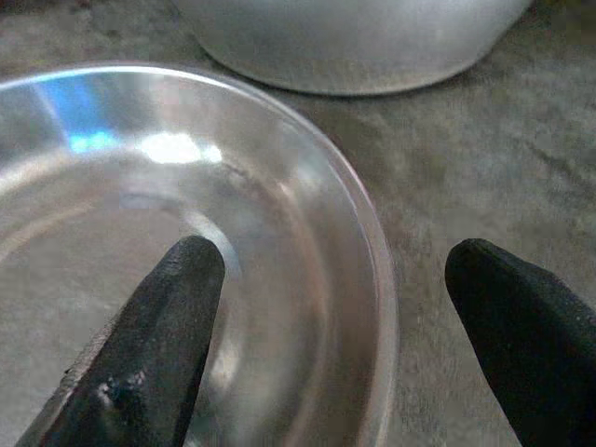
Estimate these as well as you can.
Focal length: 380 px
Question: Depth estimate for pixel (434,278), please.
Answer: ~13.2 cm.

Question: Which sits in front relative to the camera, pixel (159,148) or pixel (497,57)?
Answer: Pixel (159,148).

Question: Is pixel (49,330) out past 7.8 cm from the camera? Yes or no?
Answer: Yes.

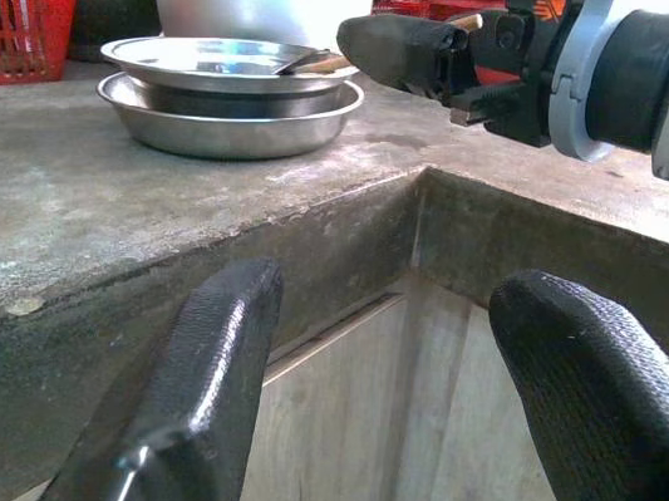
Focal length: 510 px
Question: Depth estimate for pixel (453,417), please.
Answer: ~40.0 cm.

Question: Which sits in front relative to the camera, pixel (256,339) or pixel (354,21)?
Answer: Pixel (256,339).

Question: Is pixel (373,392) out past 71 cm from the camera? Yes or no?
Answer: No.

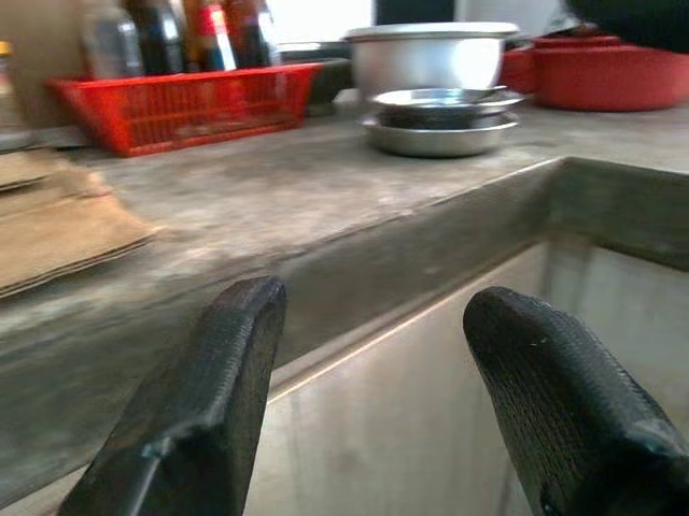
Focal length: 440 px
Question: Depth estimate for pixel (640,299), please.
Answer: ~44.0 cm.

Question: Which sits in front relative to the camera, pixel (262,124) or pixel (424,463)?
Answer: Pixel (424,463).

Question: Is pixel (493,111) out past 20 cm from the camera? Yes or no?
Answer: Yes.

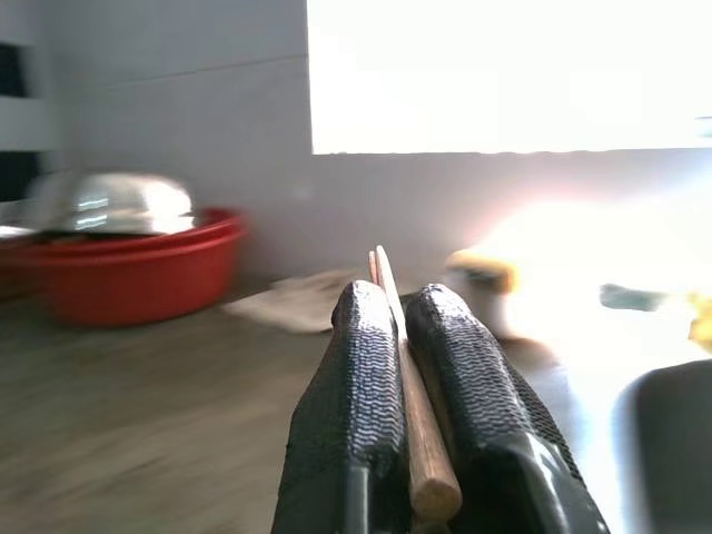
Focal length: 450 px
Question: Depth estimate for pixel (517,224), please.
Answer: ~52.8 cm.

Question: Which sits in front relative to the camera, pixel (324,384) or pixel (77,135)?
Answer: Pixel (324,384).

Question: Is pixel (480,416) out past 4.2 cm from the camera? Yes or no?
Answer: Yes.

